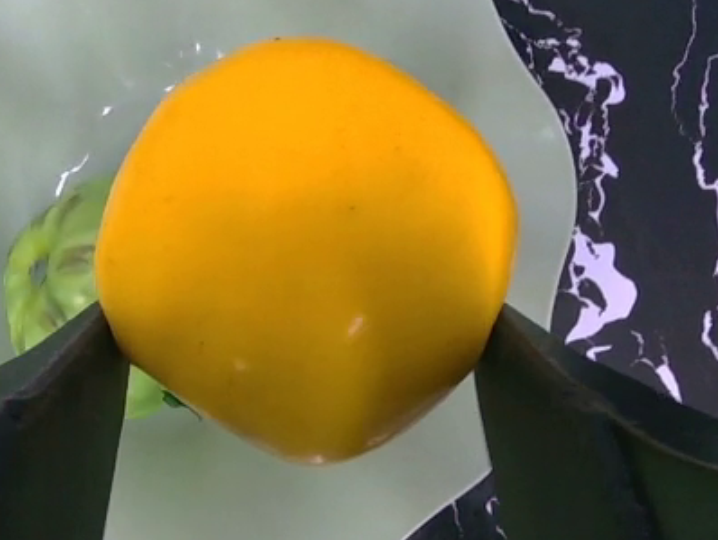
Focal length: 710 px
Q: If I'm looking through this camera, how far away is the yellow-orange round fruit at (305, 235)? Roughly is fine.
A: 12 centimetres
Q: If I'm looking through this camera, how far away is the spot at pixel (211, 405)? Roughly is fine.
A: 13 centimetres
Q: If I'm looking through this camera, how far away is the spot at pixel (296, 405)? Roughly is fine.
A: 12 centimetres
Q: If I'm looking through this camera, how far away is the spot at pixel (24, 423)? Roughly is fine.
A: 9 centimetres
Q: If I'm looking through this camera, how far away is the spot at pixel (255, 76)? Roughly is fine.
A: 13 centimetres
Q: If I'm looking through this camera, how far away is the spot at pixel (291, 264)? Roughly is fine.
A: 12 centimetres
